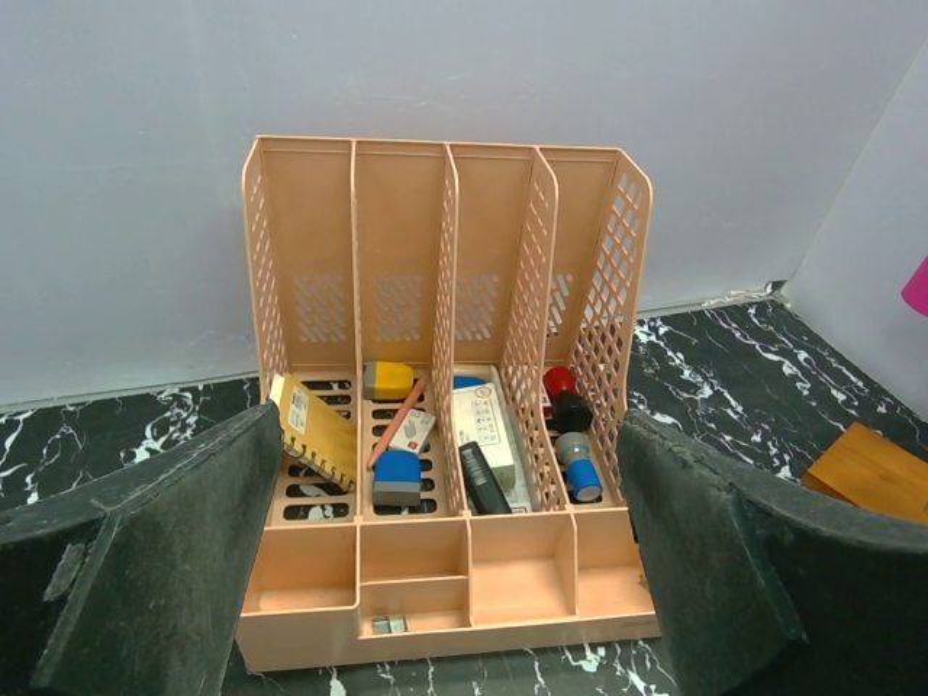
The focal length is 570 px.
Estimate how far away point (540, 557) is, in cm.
45.9
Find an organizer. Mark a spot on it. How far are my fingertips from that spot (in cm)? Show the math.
Where the fingertips would meet: pixel (446, 424), depth: about 14.9 cm
Organizer: pixel (445, 260), depth: about 50.5 cm
Ahead = object depth - fingertip depth = 50.5 - 14.9 = 35.6 cm
Right of the fingertips: about -0.5 cm
Down from the fingertips: about -10.0 cm
Distance = sqrt(ahead^2 + right^2 + down^2) = sqrt(35.6^2 + (-0.5)^2 + (-10.0)^2) = 37.0 cm
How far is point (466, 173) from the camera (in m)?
0.511
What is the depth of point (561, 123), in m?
0.615
